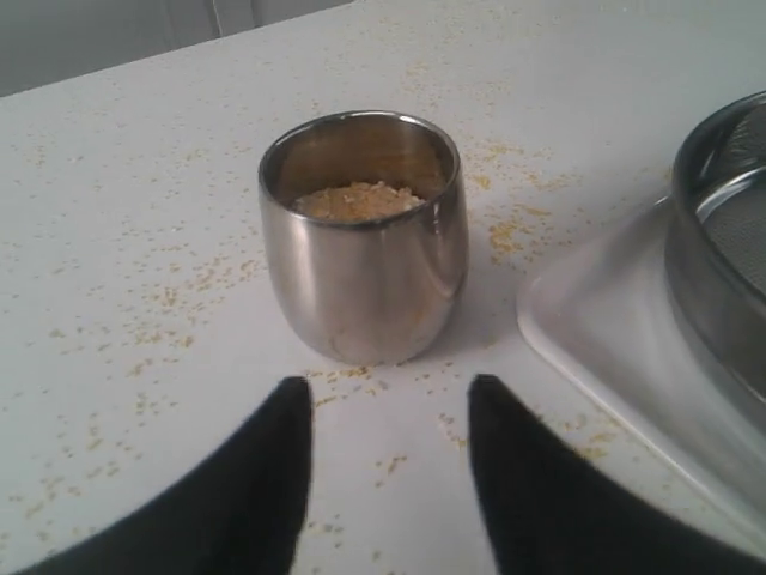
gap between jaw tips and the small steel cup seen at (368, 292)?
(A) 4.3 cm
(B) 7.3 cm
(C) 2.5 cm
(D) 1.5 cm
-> B
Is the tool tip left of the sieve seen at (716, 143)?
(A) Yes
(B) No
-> A
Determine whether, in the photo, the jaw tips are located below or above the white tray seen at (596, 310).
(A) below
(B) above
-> A
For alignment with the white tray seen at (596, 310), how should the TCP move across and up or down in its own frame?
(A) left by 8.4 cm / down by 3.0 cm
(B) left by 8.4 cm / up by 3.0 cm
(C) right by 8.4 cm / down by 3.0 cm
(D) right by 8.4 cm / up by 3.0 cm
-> C
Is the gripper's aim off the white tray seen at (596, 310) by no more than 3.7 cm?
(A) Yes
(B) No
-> B
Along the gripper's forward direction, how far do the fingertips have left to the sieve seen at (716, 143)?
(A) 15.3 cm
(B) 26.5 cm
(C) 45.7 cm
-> A
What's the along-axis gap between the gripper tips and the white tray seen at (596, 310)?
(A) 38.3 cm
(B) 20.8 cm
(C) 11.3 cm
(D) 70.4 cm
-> C
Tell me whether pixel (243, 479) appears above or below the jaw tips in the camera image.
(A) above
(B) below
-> B
